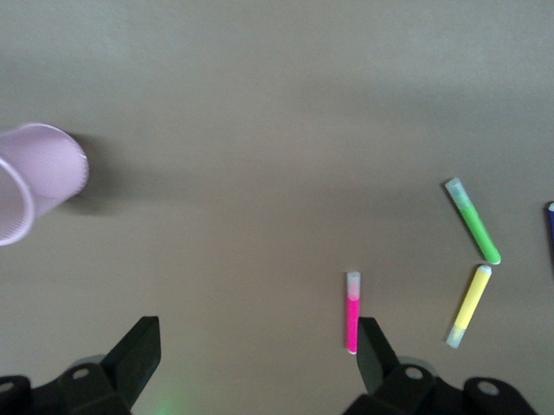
Point to a yellow marker. If it isn't there, say 'can't see it'.

<467, 305>

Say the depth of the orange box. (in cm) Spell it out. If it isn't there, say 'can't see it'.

can't see it

Now determine: point <412, 319> or point <460, 38>, which is farther from the camera?

Point <412, 319>

What's the z-distance of the pink marker from the camera? (in cm) Spell it out. If it isn't there, say 'can't see it'.

Forty-five centimetres

Estimate depth: point <389, 96>. (in cm) Spell it out.

Thirty-four centimetres

